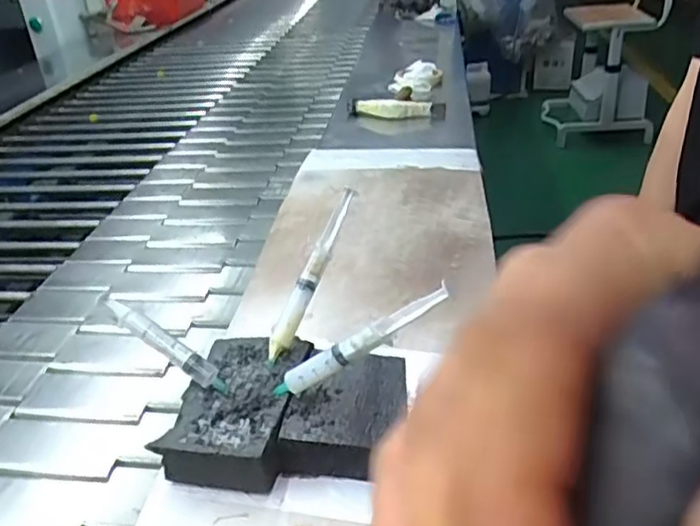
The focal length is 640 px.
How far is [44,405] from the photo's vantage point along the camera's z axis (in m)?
0.601

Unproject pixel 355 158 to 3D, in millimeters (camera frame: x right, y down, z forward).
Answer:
(9, -154, 953)

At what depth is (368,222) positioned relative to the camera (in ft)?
2.400

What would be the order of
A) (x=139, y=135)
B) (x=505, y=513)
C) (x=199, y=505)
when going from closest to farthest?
(x=505, y=513) < (x=199, y=505) < (x=139, y=135)

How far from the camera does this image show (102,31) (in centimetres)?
220.6

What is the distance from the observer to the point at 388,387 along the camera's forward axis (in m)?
0.474

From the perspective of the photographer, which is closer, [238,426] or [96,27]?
[238,426]

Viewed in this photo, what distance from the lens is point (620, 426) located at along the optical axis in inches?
3.81

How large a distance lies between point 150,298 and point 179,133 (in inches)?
24.34

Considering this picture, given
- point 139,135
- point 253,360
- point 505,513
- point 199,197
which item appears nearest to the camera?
point 505,513

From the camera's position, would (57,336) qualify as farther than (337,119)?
No

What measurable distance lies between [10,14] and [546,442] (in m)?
2.340

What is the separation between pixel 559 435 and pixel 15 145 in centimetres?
144.9

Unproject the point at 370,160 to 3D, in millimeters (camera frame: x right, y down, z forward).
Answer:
(30, -150, 942)

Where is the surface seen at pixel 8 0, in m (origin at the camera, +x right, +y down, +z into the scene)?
(-1.057, -0.812, 1.967)

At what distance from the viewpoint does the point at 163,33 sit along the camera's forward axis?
7.354 feet

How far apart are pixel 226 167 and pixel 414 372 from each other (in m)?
0.675

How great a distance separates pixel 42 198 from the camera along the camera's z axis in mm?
1073

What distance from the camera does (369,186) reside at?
83.6 centimetres

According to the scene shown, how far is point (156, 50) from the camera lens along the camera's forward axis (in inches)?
85.08

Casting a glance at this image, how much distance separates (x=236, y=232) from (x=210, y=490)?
0.523 metres

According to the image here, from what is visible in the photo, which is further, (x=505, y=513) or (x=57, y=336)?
(x=57, y=336)

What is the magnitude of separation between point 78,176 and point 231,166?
276mm
